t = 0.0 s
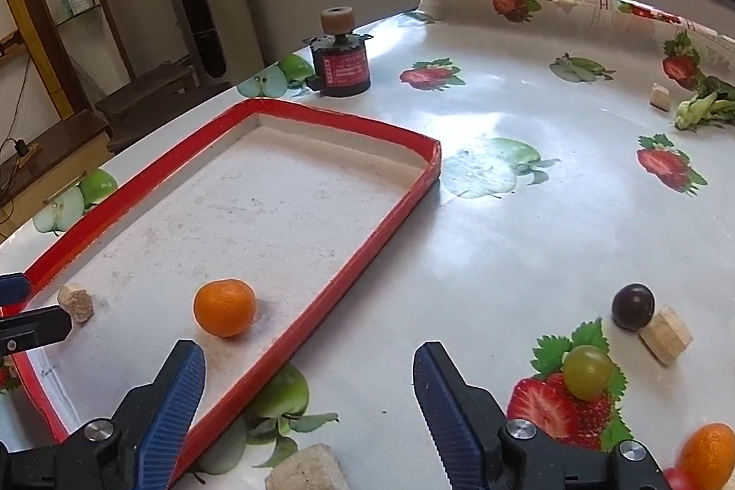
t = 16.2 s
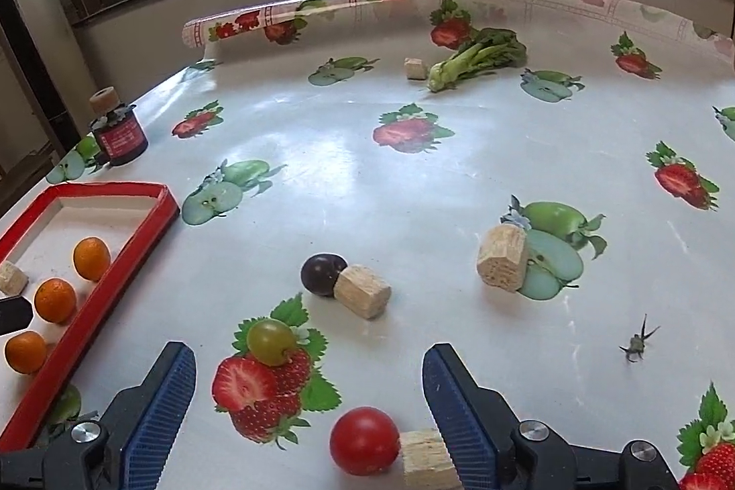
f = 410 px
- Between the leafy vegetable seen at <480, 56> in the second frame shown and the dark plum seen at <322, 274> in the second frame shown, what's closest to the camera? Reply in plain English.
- The closer one is the dark plum.
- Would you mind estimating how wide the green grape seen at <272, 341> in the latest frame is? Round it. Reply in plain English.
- About 3 cm.
